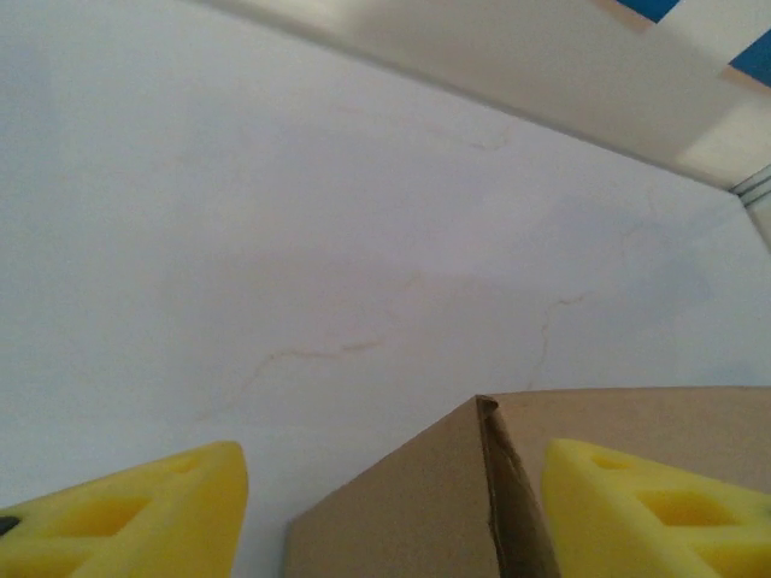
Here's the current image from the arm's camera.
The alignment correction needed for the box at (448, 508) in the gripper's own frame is 1 centimeter right and 3 centimeters down.
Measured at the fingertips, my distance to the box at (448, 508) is 4 centimeters.
